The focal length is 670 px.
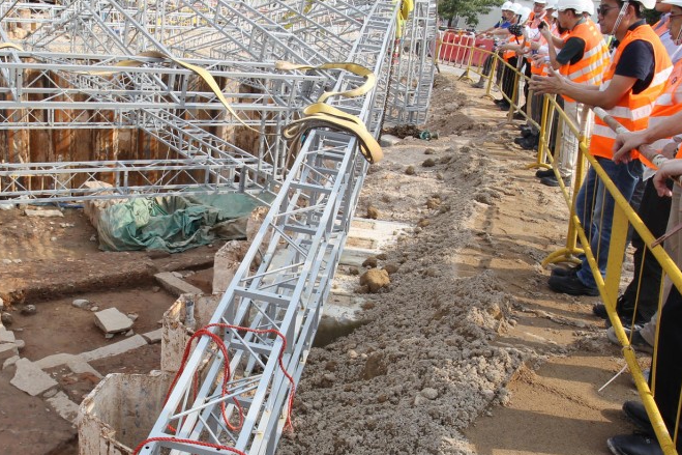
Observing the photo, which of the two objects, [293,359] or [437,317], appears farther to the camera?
[437,317]

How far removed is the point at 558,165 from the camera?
9448 mm

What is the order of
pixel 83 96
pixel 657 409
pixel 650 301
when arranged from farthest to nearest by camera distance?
pixel 83 96, pixel 650 301, pixel 657 409

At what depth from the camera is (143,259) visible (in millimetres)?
11145

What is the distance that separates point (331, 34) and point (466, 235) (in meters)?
4.42

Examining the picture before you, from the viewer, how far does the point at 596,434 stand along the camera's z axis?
163 inches

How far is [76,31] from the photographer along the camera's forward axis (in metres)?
12.1

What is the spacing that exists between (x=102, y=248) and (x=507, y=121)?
27.9 feet

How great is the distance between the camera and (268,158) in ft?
52.1

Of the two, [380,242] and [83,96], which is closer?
[380,242]

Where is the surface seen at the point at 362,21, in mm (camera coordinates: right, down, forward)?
(333, -3309, 11026)

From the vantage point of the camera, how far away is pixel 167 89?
9.45 metres

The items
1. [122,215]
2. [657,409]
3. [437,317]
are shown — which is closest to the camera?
[657,409]

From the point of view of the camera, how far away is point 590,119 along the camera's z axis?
9090 millimetres

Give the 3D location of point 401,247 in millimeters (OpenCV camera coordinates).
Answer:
(717, 242, 8255)

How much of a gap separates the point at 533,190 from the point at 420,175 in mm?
2458

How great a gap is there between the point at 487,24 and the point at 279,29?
4096 centimetres

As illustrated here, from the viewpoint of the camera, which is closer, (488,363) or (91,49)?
(488,363)

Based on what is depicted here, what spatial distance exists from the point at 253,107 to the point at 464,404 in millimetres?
5681

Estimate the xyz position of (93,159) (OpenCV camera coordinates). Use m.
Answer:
(-5.43, -1.50, 14.45)

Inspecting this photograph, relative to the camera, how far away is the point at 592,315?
5.70 meters

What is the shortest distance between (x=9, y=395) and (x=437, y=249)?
16.7ft

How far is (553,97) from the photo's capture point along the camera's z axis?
833 centimetres
